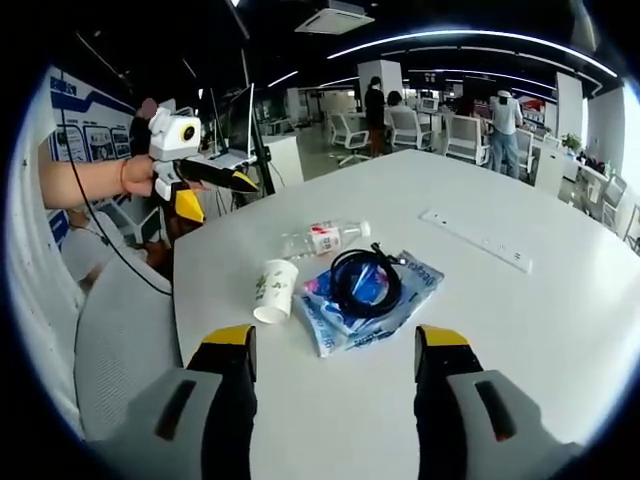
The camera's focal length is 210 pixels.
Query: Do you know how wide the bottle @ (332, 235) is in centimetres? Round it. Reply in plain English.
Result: It's about 6 centimeters across.
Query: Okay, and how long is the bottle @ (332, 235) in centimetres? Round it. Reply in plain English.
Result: Somewhere around 18 centimeters.
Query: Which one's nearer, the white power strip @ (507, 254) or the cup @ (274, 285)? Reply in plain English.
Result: The cup is closest.
